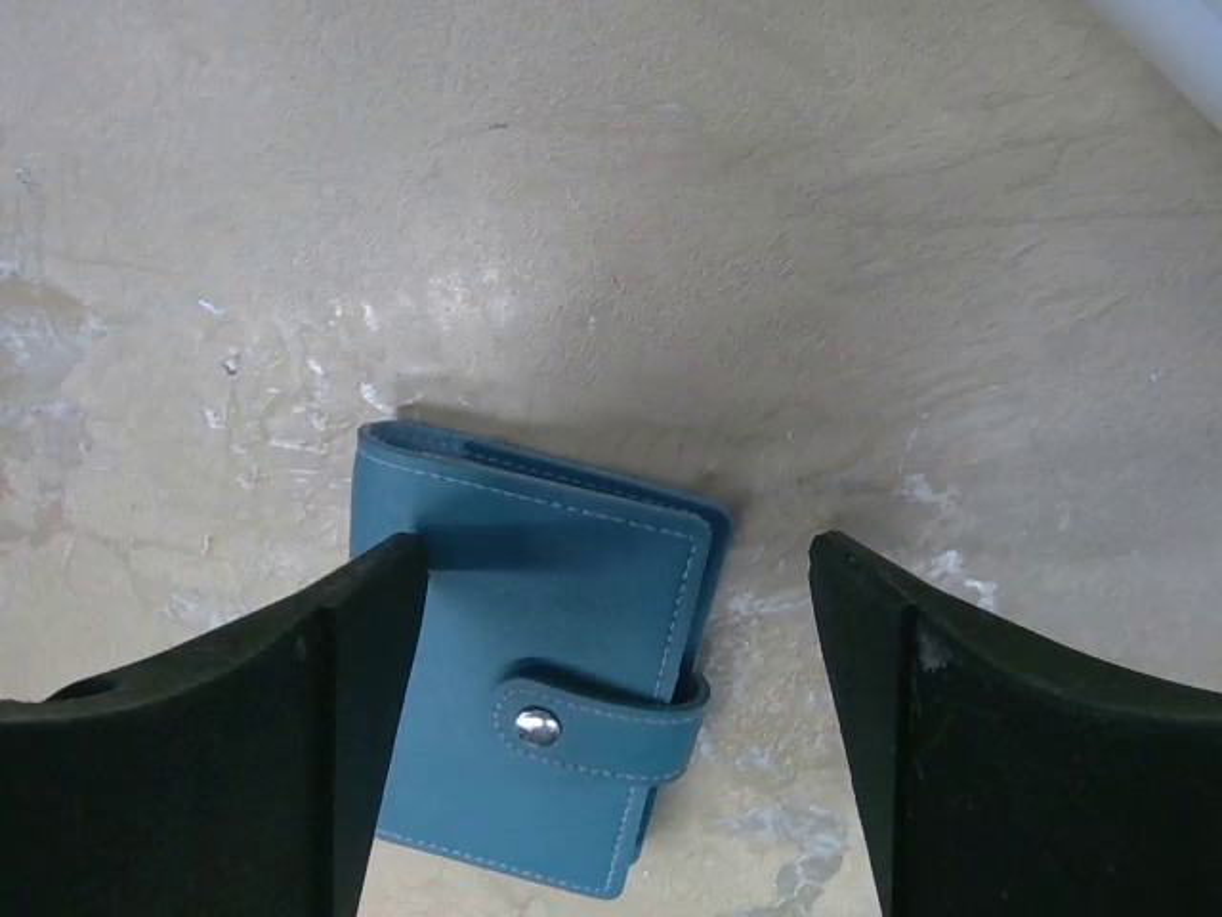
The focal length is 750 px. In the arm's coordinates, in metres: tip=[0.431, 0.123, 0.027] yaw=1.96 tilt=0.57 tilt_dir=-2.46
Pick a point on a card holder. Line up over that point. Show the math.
Card holder: pixel (554, 629)
Spot straight below the gripper: (617, 548)
Offset right in the image ≈ -0.012 m
Offset up in the image ≈ -0.016 m
Image right, in the arm's axes = (cos(yaw), sin(yaw)) = (cos(1.96), sin(1.96)) = (-0.379, 0.925)
Image up, in the arm's axes = (-sin(yaw), cos(yaw)) = (-0.925, -0.379)
Move = offset right · image right + offset up · image up = -0.012 · (-0.379, 0.925) + (-0.016) · (-0.925, -0.379) = (0.019, -0.005) m
New position = tip + move = (0.431, 0.123) + (0.019, -0.005) = (0.450, 0.118) m
Length of the move = √(0.019² + (-0.005)²) = 0.01965 m
Lined up before the move (within 0.02 m)? 0.01965 < 0.02, so yes
